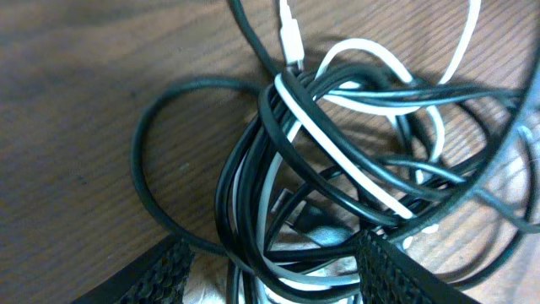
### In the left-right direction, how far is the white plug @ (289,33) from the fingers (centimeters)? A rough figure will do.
1 centimetre right.

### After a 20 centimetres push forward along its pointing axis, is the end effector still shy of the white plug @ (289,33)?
No.

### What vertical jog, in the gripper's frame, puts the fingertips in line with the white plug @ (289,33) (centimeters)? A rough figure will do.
7 centimetres up.

